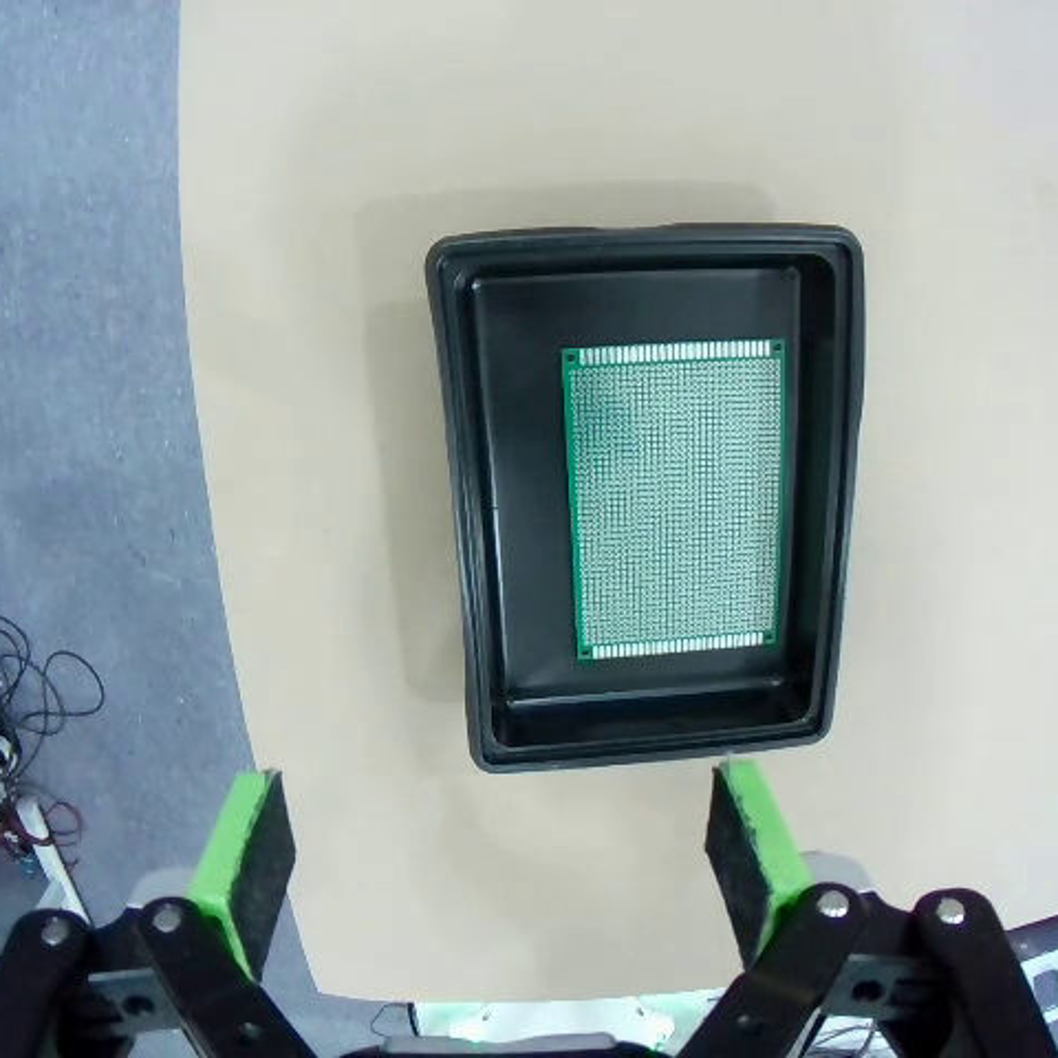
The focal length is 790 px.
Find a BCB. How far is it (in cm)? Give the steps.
Position in the image: (675, 497)
Edge pixels: (569, 505), (784, 493)
Apparent size = √((784 - 569)² + (505 - 493)²) = 215 px
Actual size ≈ 8.1 cm
Distance = focal length · actual size / apparent size = 790 · 8.1 / 215 = 29.8 cm
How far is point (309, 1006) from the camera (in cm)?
154.2
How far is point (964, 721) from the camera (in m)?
0.318
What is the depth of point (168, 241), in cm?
105.6
